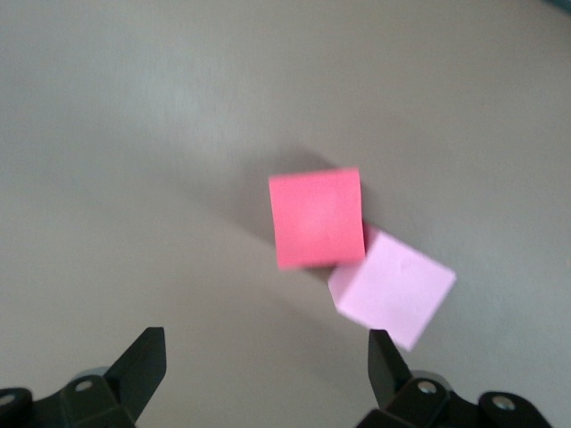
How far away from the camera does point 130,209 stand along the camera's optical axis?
294 mm

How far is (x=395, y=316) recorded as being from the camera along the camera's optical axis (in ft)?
0.788

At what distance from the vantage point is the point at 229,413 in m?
0.313

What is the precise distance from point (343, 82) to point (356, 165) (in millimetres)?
68

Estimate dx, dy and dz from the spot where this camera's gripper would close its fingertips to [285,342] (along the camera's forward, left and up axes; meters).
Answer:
(0.140, -0.007, -0.048)

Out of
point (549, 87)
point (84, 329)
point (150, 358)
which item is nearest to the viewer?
point (150, 358)

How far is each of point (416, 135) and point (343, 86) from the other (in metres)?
0.072

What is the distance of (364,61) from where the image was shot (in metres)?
0.277

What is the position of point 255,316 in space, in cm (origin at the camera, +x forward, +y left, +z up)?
(30.2, 2.9, -8.6)

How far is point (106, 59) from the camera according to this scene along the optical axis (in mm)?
280

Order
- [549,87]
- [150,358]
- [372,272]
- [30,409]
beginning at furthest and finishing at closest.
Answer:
[549,87] > [372,272] > [150,358] > [30,409]

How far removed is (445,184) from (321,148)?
10.8cm

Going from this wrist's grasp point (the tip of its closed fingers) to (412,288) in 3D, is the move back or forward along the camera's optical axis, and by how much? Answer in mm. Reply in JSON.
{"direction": "forward", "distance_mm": 73}

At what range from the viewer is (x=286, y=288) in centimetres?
29.9

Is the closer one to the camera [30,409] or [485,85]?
[30,409]

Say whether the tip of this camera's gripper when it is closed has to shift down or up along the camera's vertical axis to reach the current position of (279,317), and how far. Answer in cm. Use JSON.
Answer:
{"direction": "down", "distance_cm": 2.5}

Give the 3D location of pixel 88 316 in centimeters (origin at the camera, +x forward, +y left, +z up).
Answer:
(30.5, 17.7, -8.8)

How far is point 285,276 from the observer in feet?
0.978

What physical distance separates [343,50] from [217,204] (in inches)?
6.39

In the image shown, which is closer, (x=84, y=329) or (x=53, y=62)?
(x=53, y=62)

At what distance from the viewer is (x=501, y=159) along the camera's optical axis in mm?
284

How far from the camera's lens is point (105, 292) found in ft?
0.991

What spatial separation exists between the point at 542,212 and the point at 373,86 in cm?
17.7

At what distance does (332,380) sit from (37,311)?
27.0 centimetres

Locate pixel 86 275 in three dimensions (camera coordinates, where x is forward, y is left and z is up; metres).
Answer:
(0.301, 0.176, -0.050)

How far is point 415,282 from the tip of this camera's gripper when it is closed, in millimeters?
123

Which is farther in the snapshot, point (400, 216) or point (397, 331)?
point (400, 216)
